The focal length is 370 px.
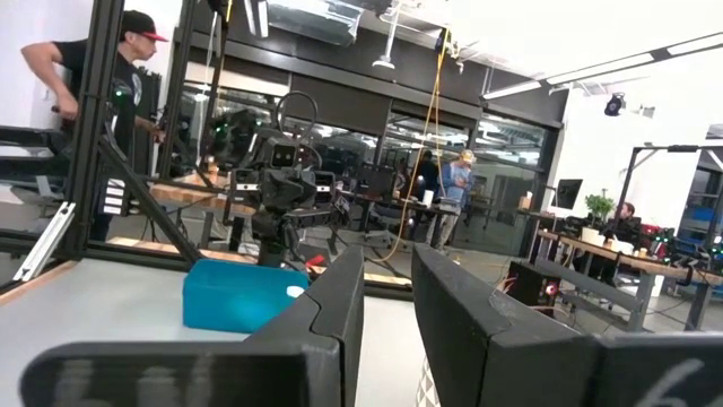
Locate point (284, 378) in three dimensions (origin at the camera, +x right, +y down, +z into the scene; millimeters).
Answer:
(-7, 18, 36)

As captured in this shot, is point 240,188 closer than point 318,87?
Yes

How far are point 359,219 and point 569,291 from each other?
206.0 cm

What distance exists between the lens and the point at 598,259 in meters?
3.15

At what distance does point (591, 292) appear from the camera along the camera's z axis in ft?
9.79

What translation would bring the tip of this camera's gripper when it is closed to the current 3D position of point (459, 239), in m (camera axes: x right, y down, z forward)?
(1.287, 0.474, 4.679)

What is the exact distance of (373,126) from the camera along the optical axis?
4145mm

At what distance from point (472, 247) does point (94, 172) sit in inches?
181.65

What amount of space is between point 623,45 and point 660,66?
499mm

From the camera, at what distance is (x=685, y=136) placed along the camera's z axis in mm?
3604

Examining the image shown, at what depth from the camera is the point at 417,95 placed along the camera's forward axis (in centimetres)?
428.8

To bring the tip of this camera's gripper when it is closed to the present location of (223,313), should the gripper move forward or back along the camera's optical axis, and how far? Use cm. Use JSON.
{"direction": "forward", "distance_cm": 40.9}

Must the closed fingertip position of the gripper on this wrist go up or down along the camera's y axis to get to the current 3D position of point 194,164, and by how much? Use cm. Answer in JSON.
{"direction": "up", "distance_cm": 22.2}

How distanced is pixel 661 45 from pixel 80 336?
4754 mm

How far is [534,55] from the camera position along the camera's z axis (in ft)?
13.54

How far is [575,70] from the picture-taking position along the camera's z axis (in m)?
4.20

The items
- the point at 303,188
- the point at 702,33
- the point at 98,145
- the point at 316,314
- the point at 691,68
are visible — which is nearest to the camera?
the point at 316,314

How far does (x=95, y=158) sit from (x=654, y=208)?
4141 mm

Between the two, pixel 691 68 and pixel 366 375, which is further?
pixel 691 68

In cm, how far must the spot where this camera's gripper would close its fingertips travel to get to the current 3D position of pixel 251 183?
51.4

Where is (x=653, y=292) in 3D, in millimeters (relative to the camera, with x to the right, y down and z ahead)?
(2209, 684, 2735)

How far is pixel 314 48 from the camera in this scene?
3855 mm

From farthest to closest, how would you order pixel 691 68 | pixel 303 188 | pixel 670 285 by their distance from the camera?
pixel 691 68 → pixel 670 285 → pixel 303 188

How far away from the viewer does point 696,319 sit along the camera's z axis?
2739 millimetres

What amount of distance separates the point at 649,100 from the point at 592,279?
236.0cm

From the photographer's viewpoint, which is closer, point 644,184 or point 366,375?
point 366,375

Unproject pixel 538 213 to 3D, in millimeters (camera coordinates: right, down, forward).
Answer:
(1913, 128, 3925)
